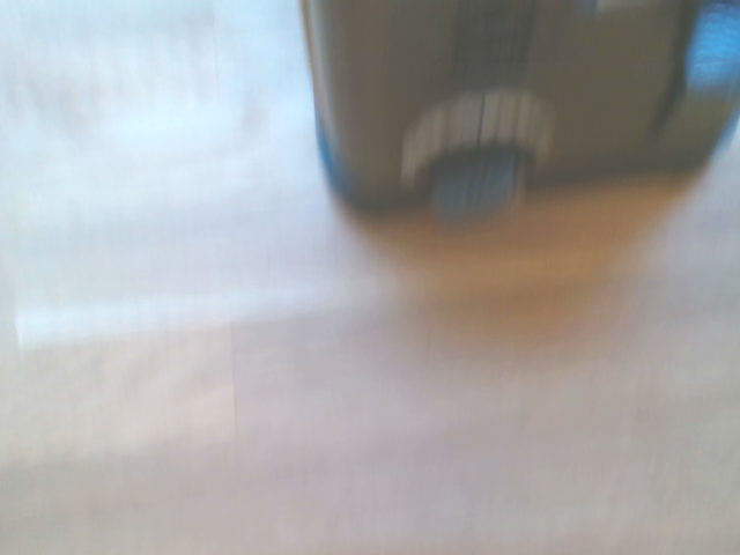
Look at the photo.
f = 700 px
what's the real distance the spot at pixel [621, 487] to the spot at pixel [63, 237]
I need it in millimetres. 286 mm
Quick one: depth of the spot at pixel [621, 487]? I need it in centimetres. 30.8 cm
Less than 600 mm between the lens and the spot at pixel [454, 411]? Yes
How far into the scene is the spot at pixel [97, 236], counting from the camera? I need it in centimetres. 34.7 cm
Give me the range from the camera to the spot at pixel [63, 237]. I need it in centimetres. 34.8 cm
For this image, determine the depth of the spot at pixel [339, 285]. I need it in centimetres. 33.6 cm
